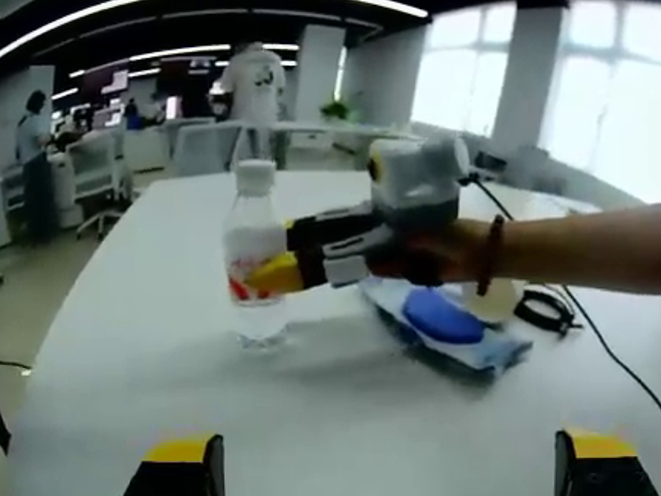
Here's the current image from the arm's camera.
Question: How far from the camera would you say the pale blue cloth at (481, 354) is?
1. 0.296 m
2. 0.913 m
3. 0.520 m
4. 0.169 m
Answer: 1. 0.296 m

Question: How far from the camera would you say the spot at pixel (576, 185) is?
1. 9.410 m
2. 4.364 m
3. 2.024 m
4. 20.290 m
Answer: 3. 2.024 m

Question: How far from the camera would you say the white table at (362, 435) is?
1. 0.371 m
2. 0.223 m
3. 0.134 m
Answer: 2. 0.223 m

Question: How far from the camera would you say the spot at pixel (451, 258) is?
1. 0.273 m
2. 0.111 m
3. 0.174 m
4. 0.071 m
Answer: 1. 0.273 m

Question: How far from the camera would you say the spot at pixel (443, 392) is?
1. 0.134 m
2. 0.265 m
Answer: 2. 0.265 m

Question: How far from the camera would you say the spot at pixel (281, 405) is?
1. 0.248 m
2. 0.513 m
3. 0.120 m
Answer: 1. 0.248 m

